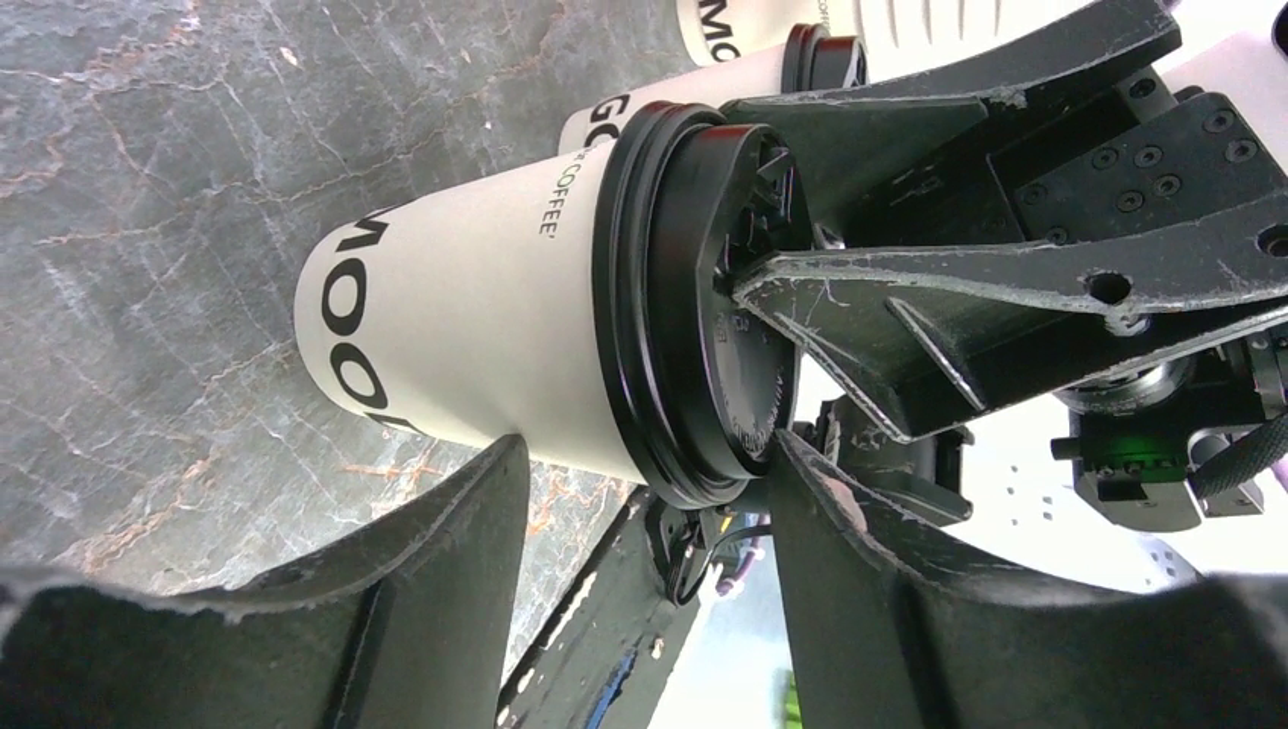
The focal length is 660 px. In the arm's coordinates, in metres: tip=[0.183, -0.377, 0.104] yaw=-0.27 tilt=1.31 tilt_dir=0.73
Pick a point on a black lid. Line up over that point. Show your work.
Black lid: pixel (699, 211)
Going straight down, the gripper lands at: (351, 441)
Offset right in the image ≈ -0.029 m (measured parallel to the ground, though from here the point appears right of the landing spot)
Offset up in the image ≈ 0.044 m
Image right, in the arm's axes = (cos(yaw), sin(yaw)) = (cos(-0.27), sin(-0.27)) = (0.964, -0.267)
Image up, in the arm's axes = (-sin(yaw), cos(yaw)) = (0.267, 0.964)
Move = offset right × image right + offset up × image up = -0.029 × (0.964, -0.267) + 0.044 × (0.267, 0.964) = (-0.016, 0.050) m
New position = tip + move = (0.183, -0.377) + (-0.016, 0.050) = (0.167, -0.327) m
Length of the move = √((-0.016)² + 0.050²) = 0.052 m
Already lined up (within 0.02 m)? 0.052 ≥ 0.02, so no
